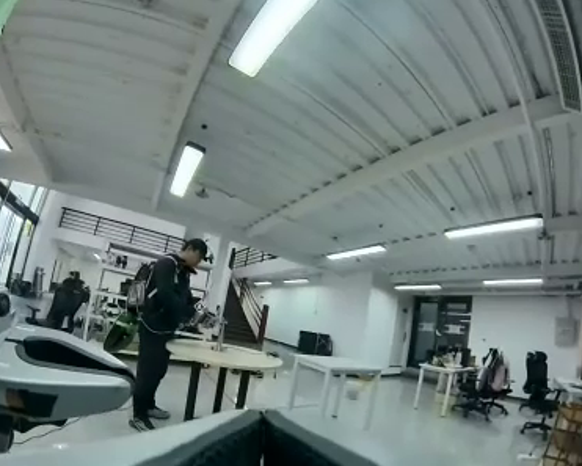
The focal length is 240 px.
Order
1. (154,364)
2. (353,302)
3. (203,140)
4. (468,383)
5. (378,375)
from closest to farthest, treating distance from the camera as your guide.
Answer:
1. (154,364)
2. (378,375)
3. (203,140)
4. (468,383)
5. (353,302)

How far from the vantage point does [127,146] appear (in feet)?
8.773

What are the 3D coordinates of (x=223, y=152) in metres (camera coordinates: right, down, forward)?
(-0.787, -0.987, 2.825)

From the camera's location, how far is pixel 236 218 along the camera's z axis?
4.611 m

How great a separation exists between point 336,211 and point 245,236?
2.021 meters

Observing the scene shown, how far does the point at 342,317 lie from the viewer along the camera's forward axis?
525.7 centimetres

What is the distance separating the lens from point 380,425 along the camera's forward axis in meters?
2.178

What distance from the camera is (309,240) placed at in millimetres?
5021

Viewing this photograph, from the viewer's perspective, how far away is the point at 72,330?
84.92 inches

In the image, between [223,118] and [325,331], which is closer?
[223,118]

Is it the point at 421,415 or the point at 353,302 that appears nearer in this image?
the point at 421,415

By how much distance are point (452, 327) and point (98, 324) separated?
770.9 centimetres

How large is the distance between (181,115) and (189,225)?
284.0 centimetres

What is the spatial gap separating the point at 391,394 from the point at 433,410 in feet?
3.219

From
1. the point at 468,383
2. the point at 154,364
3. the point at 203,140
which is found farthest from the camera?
the point at 468,383

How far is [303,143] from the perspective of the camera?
256.0 centimetres

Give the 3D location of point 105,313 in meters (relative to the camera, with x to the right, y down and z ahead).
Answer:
(-2.968, 1.140, 2.958)

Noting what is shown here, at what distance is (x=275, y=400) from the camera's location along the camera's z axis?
2.619 metres

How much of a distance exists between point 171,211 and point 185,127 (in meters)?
2.327

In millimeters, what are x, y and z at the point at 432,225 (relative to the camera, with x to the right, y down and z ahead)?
(2217, -202, 3573)

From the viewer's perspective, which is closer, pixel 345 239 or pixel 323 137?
pixel 323 137

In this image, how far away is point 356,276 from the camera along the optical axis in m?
5.473

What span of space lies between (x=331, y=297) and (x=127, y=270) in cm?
445.8
